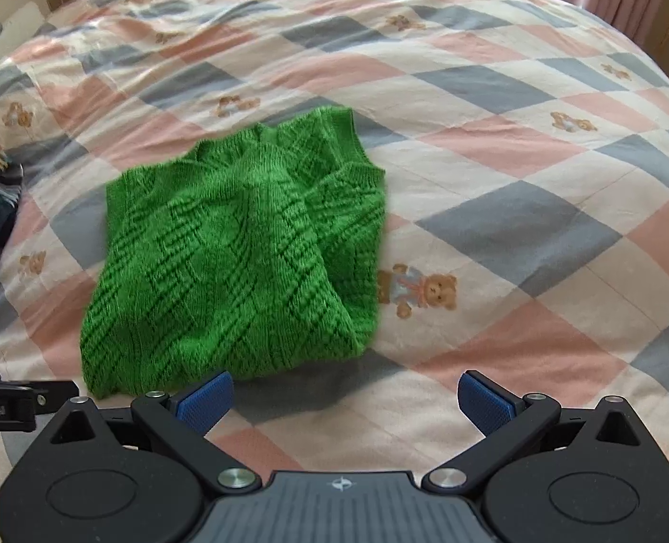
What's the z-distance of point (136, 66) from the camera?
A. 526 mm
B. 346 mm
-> A
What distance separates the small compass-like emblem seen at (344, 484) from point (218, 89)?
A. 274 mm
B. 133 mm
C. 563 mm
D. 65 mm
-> C
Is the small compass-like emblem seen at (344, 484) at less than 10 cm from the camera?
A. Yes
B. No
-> A
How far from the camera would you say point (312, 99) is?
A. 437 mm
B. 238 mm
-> A
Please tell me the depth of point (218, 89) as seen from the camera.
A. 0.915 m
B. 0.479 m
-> B
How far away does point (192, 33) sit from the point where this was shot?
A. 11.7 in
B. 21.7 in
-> B
